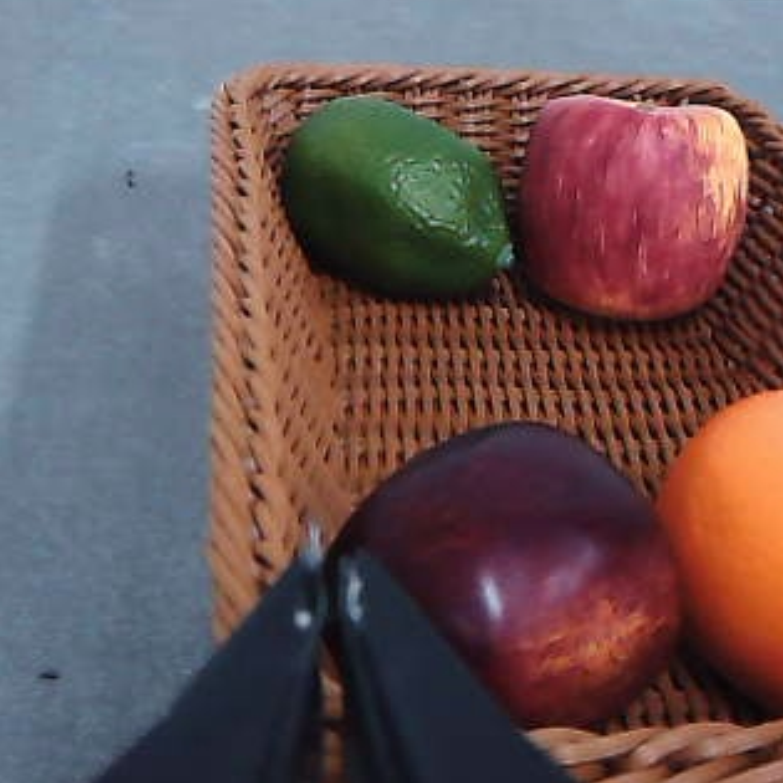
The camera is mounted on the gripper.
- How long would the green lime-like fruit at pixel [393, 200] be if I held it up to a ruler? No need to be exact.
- 8 centimetres
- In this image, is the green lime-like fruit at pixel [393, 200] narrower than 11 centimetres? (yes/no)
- yes
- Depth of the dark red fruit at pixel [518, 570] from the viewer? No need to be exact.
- 20 centimetres
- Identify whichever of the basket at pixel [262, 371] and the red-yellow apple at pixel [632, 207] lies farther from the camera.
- the red-yellow apple
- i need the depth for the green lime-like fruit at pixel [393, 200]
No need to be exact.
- 35 centimetres
